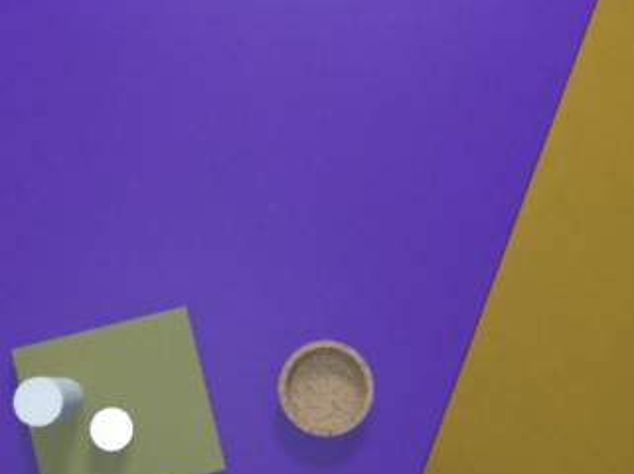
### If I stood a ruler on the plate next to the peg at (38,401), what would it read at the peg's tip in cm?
7

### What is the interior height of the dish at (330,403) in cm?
1

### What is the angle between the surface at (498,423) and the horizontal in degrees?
0

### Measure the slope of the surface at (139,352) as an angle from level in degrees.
0

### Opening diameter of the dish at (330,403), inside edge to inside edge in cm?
5

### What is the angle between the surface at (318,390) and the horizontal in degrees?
0

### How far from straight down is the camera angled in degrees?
11

